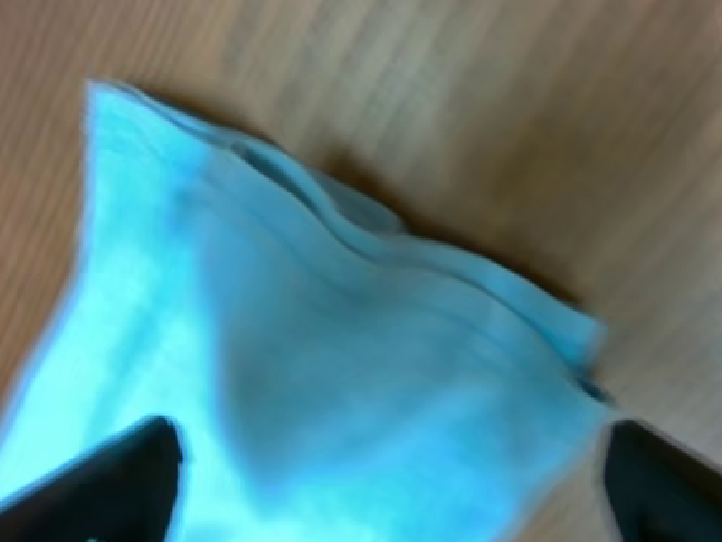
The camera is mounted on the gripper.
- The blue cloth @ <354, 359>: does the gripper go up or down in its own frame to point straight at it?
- Down.
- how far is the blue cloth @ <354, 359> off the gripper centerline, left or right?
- Left: 1.1 cm.
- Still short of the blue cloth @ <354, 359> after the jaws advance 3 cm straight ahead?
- Yes.
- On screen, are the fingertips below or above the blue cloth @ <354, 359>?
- Below.
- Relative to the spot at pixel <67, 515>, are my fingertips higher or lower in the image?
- Higher.
